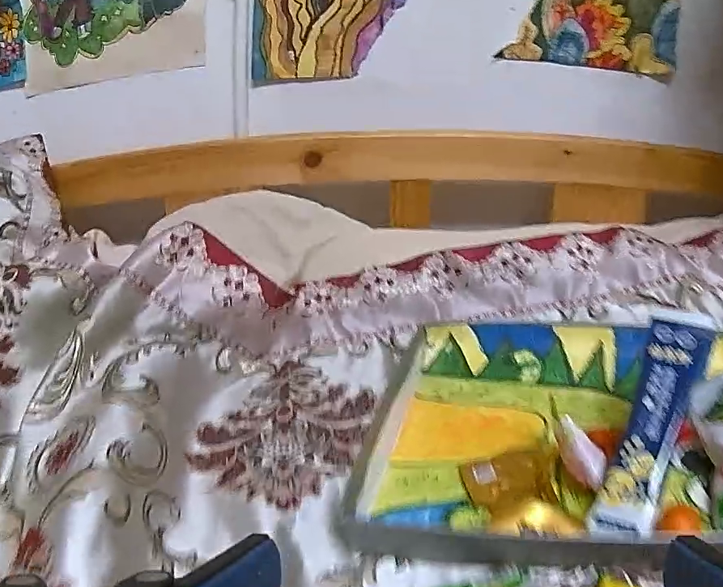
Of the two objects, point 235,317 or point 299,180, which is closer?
point 235,317

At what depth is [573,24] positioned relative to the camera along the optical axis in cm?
66.4

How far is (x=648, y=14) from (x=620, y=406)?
1.713 feet

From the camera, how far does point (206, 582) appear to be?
4.13 inches

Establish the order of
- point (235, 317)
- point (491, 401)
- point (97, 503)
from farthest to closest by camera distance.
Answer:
1. point (235, 317)
2. point (491, 401)
3. point (97, 503)

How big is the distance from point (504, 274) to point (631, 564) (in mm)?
347

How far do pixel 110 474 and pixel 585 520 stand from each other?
0.318 meters

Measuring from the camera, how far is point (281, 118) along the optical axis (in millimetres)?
715

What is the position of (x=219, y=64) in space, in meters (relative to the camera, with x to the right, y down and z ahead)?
(-0.182, -0.283, 0.690)

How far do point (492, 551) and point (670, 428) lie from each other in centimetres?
13.7

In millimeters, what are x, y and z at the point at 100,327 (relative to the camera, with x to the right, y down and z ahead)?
(-234, 22, 501)

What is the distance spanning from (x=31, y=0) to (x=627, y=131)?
807 millimetres

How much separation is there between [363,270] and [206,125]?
0.288 meters

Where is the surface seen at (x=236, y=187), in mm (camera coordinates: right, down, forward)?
(-146, -124, 679)

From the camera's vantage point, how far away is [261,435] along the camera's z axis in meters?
0.479

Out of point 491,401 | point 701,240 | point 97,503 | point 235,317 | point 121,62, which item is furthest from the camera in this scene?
point 121,62

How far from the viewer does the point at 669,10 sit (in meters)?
0.645

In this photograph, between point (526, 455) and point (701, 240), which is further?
point (701, 240)

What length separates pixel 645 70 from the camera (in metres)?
0.677

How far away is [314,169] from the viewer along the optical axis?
2.207ft

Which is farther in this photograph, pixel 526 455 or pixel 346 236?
pixel 346 236

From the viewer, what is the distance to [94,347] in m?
0.491

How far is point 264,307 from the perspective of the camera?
55.8cm
